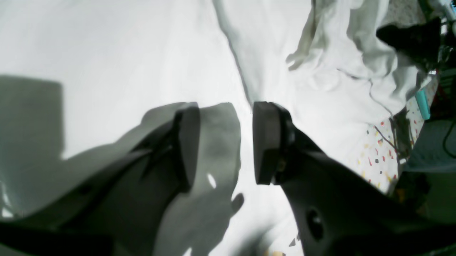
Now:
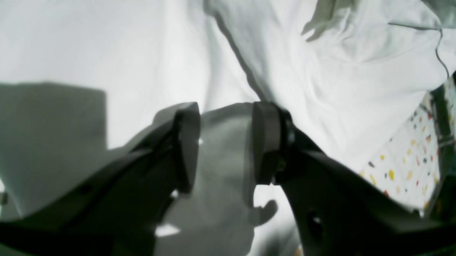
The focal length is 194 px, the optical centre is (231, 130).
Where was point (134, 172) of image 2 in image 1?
on the gripper
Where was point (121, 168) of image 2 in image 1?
on the gripper
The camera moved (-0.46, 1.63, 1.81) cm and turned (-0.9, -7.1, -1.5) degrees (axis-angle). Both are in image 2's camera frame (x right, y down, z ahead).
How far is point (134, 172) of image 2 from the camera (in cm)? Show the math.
Same point in image 1: it moves with the camera, so can't triangulate
Depth ≈ 6.7 cm
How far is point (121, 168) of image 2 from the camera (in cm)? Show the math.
Same point in image 1: it moves with the camera, so can't triangulate
Depth ≈ 6.4 cm
